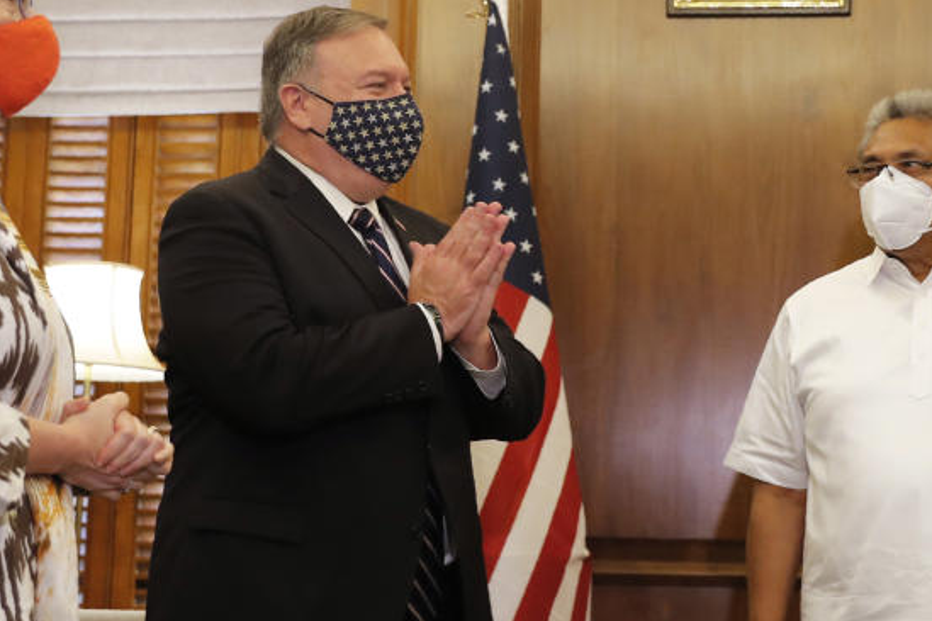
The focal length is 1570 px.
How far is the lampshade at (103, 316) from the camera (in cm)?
365.2
